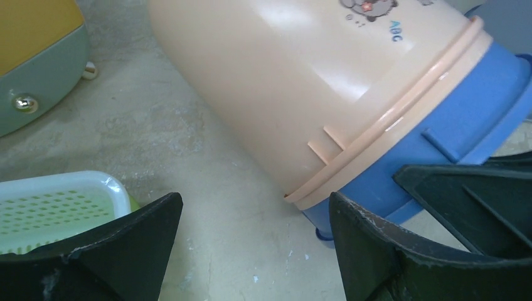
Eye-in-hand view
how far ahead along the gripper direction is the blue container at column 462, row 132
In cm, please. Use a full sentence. Projected onto the approach axis, the distance from the fingertips to the blue container at column 462, row 132 comes to 3.3 cm.
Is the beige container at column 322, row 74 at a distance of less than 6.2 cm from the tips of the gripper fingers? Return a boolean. False
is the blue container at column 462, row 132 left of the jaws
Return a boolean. False
